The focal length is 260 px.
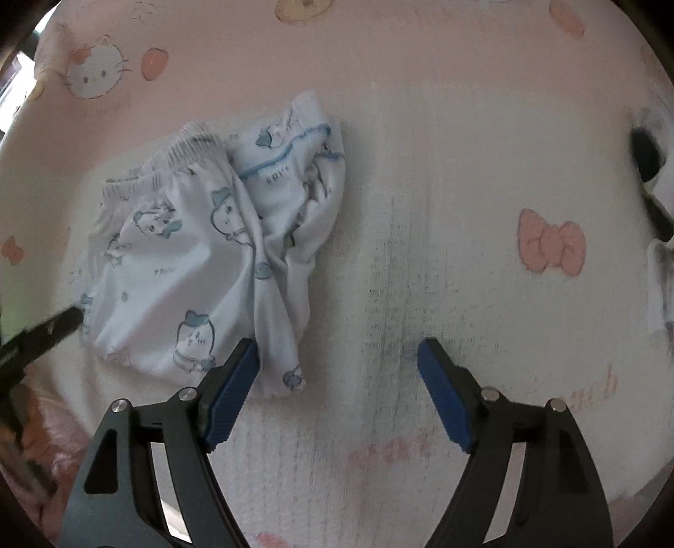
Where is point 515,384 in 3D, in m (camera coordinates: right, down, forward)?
(0.105, 0.061, 0.116)

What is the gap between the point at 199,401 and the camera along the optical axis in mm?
70

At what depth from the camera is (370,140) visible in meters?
0.156

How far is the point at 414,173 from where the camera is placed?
0.146m

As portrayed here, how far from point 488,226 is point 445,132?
74 millimetres

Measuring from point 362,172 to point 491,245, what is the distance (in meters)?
0.091

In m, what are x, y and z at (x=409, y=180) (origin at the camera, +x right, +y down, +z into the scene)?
(0.045, -0.061, 0.146)

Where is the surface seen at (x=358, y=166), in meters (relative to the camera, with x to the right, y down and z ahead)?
(0.014, -0.073, 0.153)

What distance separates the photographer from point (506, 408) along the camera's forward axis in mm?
59

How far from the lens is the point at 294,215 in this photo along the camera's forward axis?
0.415 feet

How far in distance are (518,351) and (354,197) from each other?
0.135 meters

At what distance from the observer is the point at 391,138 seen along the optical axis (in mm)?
154

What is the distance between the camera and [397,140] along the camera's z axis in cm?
15.3

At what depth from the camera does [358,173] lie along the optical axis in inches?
6.00

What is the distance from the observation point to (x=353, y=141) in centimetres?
15.7
